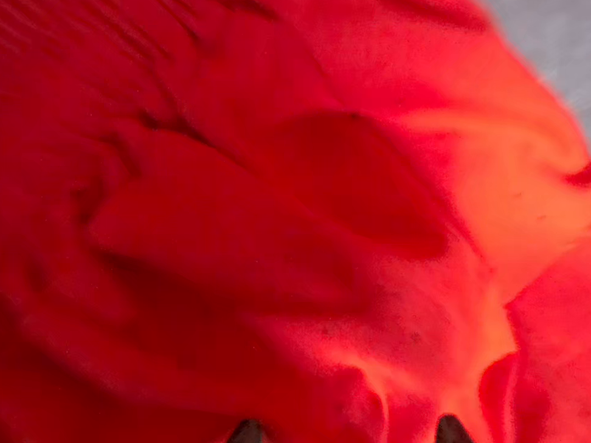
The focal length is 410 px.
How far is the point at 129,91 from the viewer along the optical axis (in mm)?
137

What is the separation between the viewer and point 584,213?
187mm

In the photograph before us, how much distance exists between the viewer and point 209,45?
0.140 m

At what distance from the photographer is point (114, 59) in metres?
0.135

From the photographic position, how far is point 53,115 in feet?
0.437

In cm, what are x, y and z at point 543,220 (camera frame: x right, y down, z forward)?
(11.7, 0.0, 17.8)

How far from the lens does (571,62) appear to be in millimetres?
198

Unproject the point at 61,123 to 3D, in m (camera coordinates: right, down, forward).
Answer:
(-0.069, -0.028, 0.134)

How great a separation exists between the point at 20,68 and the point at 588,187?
233 millimetres

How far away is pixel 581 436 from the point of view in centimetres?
17.1

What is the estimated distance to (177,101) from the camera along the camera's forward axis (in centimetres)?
13.9

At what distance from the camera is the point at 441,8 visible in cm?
15.1

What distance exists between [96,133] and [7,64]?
0.029m

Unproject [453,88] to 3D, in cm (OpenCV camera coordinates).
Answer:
(6.1, -4.7, 14.8)
